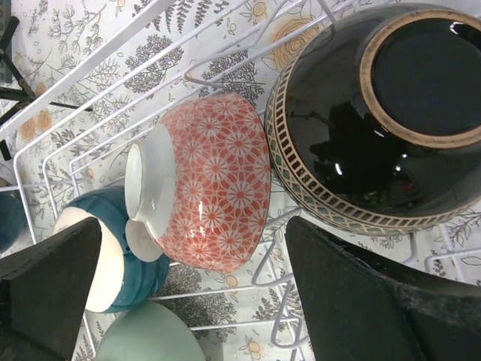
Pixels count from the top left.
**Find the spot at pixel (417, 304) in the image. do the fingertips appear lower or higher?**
higher

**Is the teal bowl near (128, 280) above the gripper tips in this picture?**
no

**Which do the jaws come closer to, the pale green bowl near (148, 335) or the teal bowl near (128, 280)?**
teal bowl

